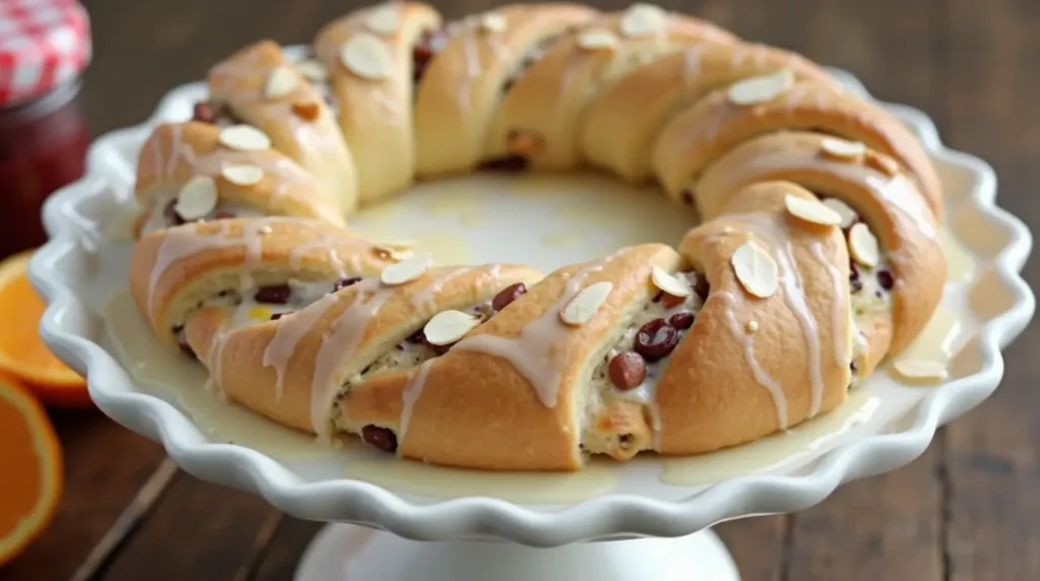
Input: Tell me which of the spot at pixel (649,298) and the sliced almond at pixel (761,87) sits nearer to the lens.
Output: spot at pixel (649,298)
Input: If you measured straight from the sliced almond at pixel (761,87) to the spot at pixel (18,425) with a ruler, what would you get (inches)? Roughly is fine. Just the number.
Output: 11
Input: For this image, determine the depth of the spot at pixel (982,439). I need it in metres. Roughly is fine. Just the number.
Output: 0.66
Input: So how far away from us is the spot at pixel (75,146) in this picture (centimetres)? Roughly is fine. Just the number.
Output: 75
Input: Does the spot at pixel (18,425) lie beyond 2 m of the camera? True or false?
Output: false
